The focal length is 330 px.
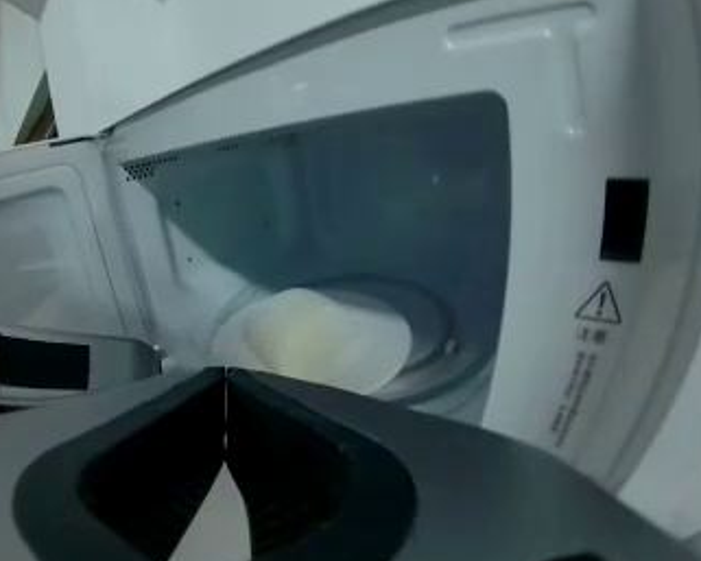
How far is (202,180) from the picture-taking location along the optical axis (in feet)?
1.011

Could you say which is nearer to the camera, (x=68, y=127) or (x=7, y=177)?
(x=7, y=177)

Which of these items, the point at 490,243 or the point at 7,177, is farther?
the point at 490,243

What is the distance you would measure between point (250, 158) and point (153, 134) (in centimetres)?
19.4

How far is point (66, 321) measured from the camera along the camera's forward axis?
22.6 centimetres

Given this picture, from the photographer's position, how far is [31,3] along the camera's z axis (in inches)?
14.59

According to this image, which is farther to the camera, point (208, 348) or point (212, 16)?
point (212, 16)

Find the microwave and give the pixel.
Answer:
(673, 81)

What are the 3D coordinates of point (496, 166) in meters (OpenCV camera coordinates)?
(0.141, -0.099, 0.306)

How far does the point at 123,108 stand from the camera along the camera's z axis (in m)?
0.441

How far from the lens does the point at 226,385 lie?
0.103 m

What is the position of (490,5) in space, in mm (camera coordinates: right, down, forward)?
(42, -67, 70)

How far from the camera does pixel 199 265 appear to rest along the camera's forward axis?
0.335 m

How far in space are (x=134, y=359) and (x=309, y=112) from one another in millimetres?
139

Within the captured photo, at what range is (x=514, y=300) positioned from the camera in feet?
0.361

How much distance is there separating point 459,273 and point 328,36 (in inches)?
11.97

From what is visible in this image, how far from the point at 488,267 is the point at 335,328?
0.185 meters

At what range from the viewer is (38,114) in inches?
41.84
